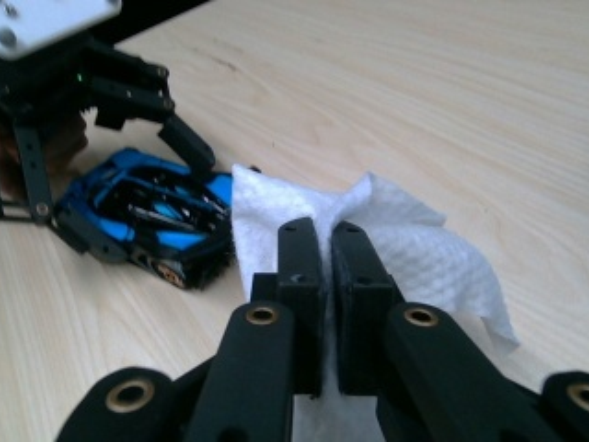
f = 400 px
Distance, the car at 150,216 to point 374,398?
a: 62.3 cm
b: 32.3 cm
c: 120.1 cm
d: 16.8 cm
Answer: d
The car at 150,216 — depth?
a: 21.5 cm
b: 10.0 cm
c: 46.3 cm
d: 99.6 cm
Answer: a
Estimate the distance that separates point 426,286 and point 161,41.
a: 31.7 cm
b: 45.5 cm
Answer: b
How far back from the lens is point 129,78?
a: 16.8 cm
b: 24.1 cm
Answer: b
